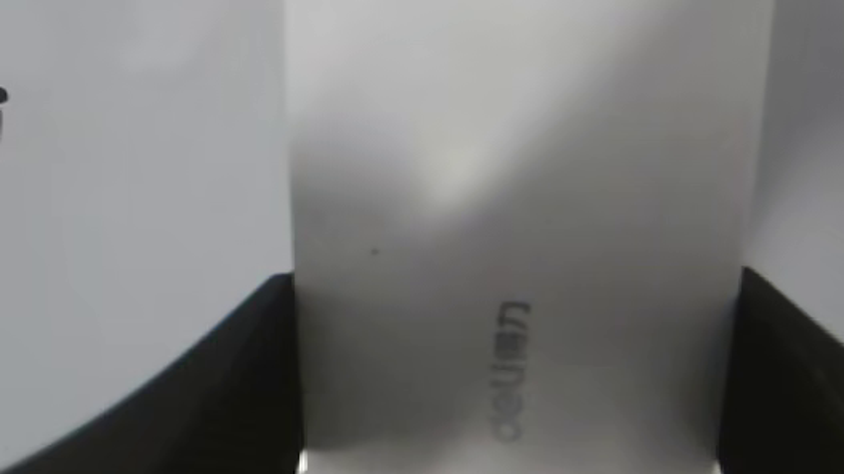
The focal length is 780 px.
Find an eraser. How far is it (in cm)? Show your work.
Pixel: (522, 159)
Endpoints: (293, 218), (745, 218)
Apparent span = 745 - 293 = 452 px
True span ≈ 5.9 cm
Distance = focal length × true span / apparent span = 780 × 5.9 / 452 = 10.2 cm
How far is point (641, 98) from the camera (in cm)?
9.9
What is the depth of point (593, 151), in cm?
10.0
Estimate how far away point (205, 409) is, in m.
0.080
